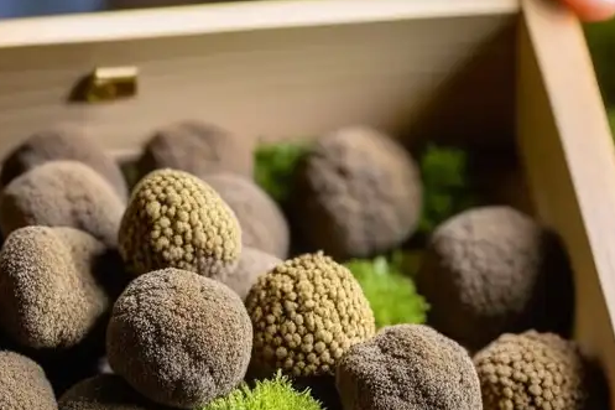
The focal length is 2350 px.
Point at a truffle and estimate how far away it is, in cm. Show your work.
Pixel: (495, 275)
Endpoints: (420, 270), (571, 283)
Apparent span = sqrt((571 - 420)^2 + (283 - 270)^2) = 152 px
True span: about 4.3 cm
Depth = focal length * true span / apparent span = 2350 * 4.3 / 152 = 66.5 cm
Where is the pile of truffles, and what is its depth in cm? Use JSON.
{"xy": [146, 316], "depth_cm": 59.5}
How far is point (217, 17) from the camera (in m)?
0.702
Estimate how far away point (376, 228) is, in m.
0.694
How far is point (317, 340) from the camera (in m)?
0.615
